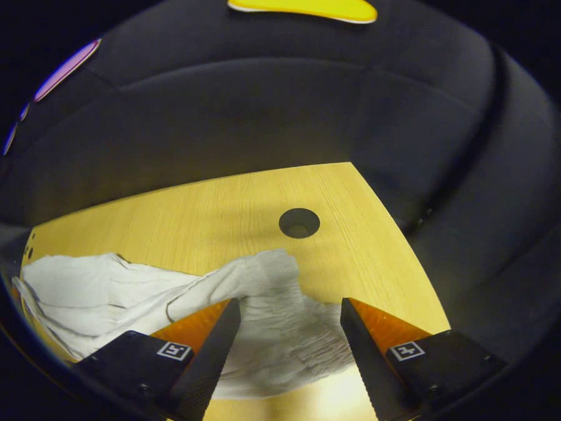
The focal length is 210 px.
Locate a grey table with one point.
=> Can't see any grey table
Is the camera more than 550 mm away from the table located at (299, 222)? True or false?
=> False
